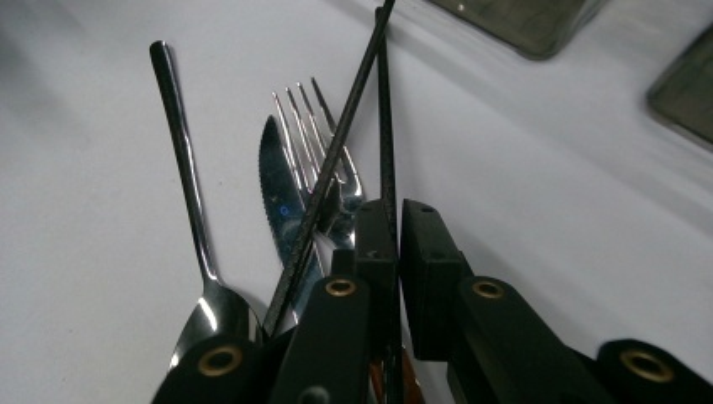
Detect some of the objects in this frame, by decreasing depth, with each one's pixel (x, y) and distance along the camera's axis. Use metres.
silver metal fork: [306, 147]; 0.156 m
silver metal knife: [283, 204]; 0.144 m
silver metal spoon: [221, 310]; 0.129 m

